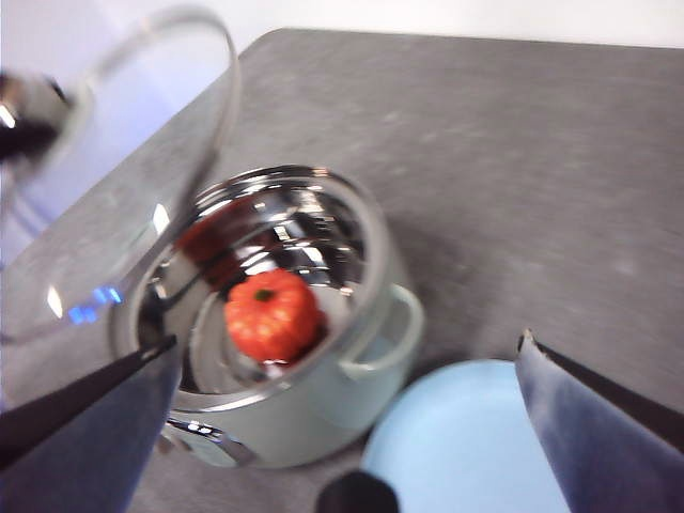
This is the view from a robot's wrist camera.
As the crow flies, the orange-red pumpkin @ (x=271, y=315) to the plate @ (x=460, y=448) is 18.1 cm.
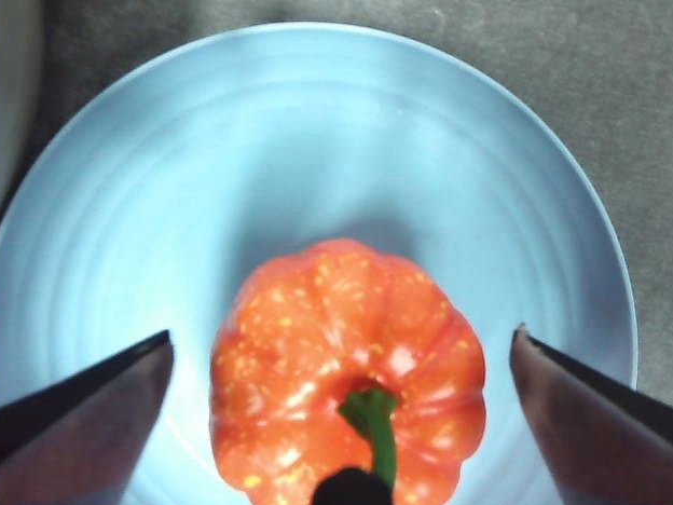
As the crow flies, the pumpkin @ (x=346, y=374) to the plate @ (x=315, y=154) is 8.8 cm.
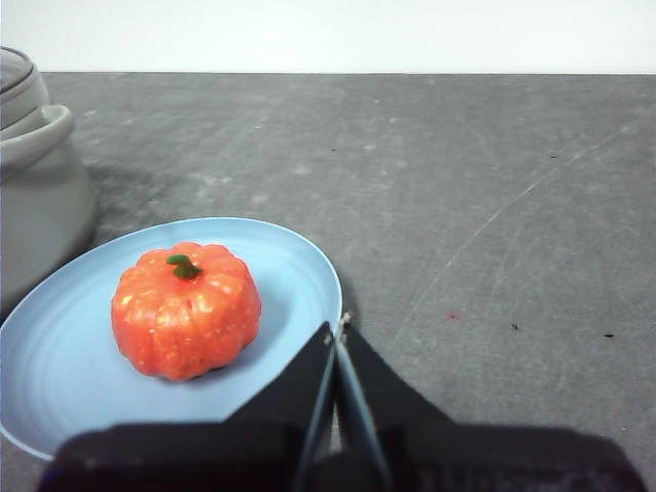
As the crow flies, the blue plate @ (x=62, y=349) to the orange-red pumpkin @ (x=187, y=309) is 11.0 cm.
